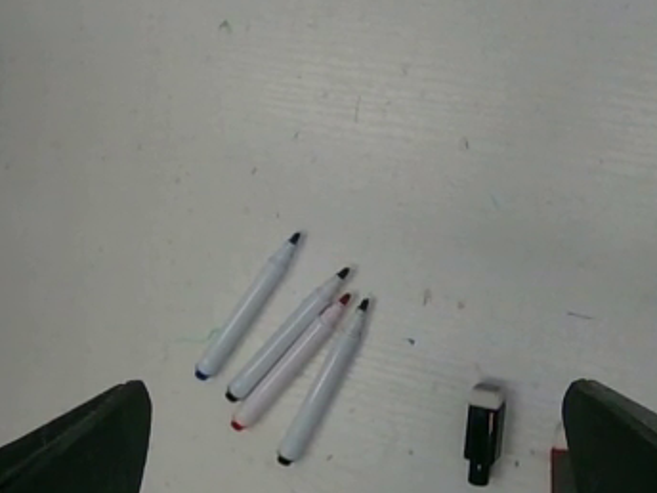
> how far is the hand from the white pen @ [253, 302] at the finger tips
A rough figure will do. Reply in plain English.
The Euclidean distance from the gripper fingertips to the white pen @ [253, 302] is 21 cm.
